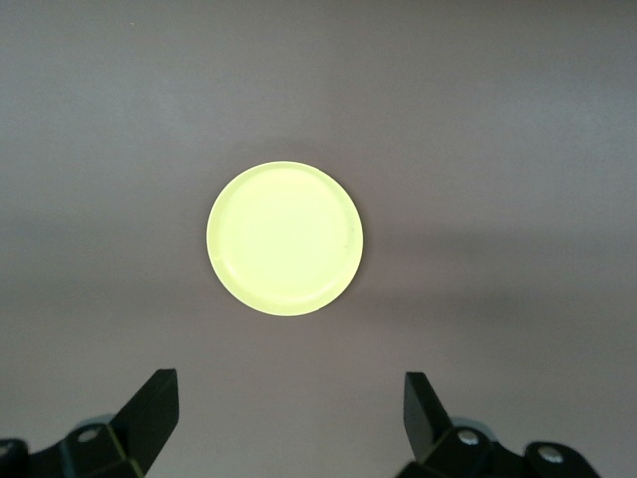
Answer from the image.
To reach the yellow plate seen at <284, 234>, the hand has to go left.
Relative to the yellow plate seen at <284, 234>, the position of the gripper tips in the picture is lower.
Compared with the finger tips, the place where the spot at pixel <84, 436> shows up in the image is lower.
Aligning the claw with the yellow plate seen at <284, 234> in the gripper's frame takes 3 centimetres to the left and 3 centimetres up.
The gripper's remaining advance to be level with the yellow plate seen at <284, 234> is 31 centimetres.
